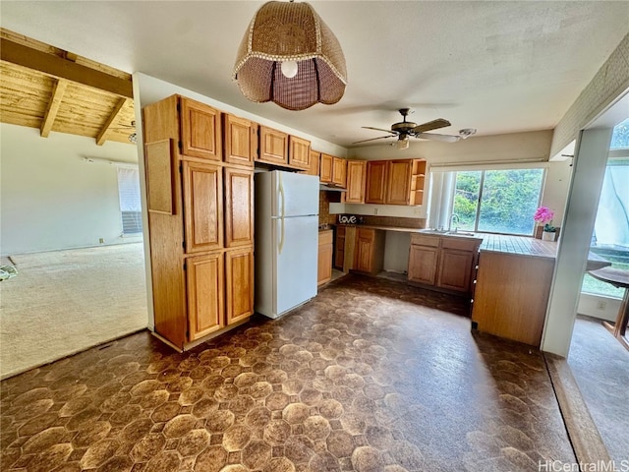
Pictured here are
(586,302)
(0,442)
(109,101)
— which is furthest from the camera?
(109,101)

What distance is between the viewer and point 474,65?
2047 millimetres

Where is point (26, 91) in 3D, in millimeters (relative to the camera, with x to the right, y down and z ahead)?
(-4871, -2431, 4285)

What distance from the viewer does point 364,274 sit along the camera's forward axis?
5004 millimetres

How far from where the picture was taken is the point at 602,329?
2.95 m

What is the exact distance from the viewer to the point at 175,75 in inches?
94.0

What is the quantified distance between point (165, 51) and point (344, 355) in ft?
9.79

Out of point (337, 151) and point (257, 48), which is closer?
point (257, 48)

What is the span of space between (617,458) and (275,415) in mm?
2052

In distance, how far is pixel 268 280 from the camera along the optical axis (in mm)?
3100

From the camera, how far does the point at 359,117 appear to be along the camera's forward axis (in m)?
3.46

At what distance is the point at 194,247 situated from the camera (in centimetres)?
232

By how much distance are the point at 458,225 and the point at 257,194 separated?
3630 mm

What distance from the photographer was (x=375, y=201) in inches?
196

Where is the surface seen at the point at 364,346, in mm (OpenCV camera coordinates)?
(499, 1112, 2553)

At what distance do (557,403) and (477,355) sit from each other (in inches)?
24.7

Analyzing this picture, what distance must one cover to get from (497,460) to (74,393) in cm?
283

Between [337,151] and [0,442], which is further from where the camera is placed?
[337,151]

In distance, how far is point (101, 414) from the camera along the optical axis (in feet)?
5.52

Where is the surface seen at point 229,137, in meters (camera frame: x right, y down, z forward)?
(-0.83, -0.97, 2.49)

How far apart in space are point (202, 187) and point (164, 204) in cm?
37

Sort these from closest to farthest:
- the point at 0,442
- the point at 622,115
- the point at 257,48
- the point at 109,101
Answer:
the point at 257,48
the point at 0,442
the point at 622,115
the point at 109,101

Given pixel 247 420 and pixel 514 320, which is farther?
pixel 514 320
